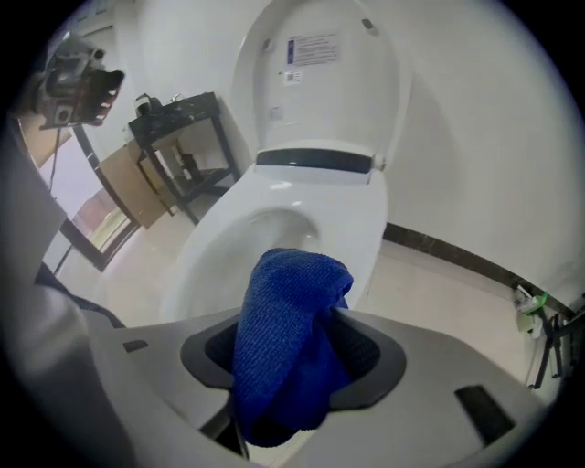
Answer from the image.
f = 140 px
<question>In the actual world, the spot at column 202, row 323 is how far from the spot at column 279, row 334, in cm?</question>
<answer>4.7 centimeters</answer>
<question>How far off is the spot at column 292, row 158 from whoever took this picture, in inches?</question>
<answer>The spot at column 292, row 158 sits about 14.4 inches away.</answer>
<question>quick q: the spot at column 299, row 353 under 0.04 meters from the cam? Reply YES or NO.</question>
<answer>NO</answer>
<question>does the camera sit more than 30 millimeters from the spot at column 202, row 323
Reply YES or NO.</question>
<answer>YES</answer>
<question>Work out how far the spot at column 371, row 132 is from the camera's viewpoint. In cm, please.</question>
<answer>Maybe 30.2 centimeters.</answer>
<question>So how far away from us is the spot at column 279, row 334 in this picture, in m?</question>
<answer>The depth is 0.069 meters.</answer>
